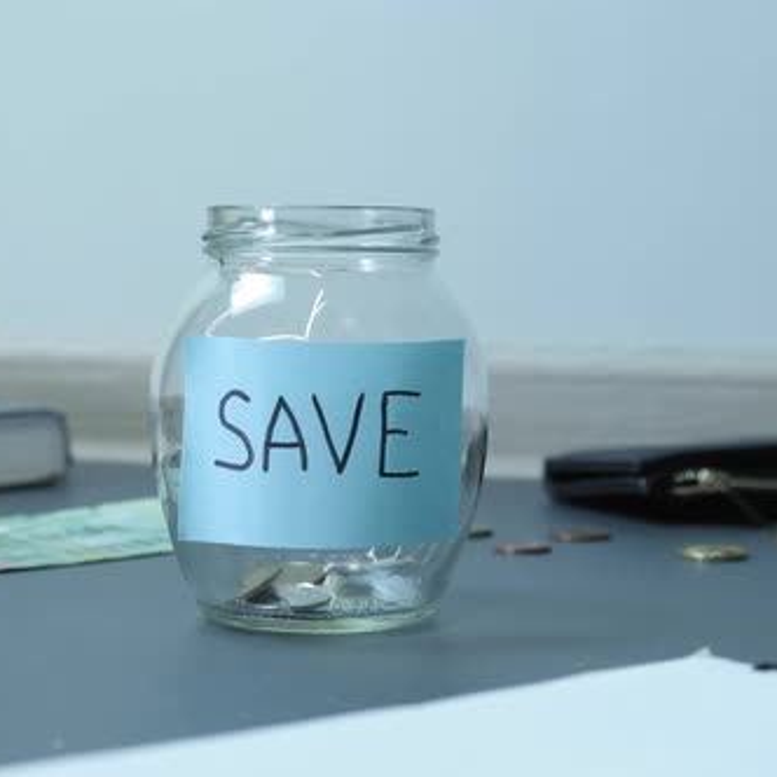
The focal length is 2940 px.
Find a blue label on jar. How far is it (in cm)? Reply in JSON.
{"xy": [321, 443], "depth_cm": 83.0}
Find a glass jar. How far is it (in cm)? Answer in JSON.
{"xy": [321, 422], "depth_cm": 82.9}
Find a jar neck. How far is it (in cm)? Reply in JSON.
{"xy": [321, 237], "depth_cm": 85.4}
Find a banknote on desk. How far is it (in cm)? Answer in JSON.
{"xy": [43, 539], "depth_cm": 105.0}
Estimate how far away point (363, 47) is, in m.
1.45
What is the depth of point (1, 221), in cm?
155.1
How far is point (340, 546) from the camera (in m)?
0.83
